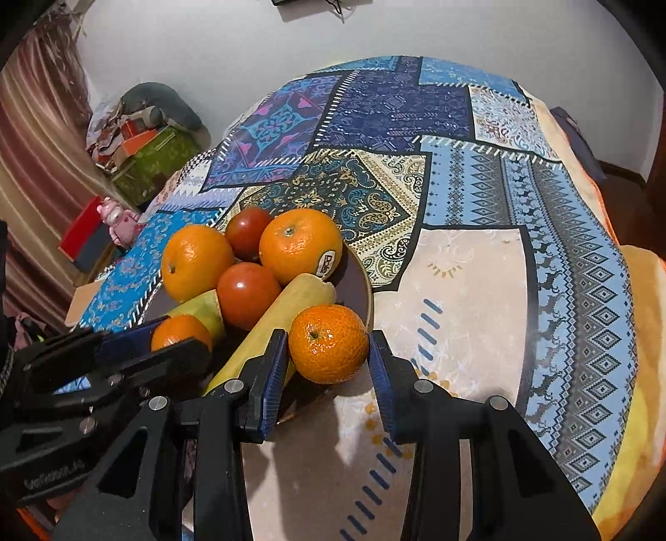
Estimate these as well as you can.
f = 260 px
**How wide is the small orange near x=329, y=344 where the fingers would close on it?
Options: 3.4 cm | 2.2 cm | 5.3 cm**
3.4 cm

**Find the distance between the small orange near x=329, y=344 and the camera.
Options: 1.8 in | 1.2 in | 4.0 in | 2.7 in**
4.0 in

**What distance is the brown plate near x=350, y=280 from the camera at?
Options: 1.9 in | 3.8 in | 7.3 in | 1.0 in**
7.3 in

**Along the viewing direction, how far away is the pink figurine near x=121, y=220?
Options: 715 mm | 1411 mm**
715 mm

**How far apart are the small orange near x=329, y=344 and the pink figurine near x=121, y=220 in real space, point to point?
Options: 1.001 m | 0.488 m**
1.001 m

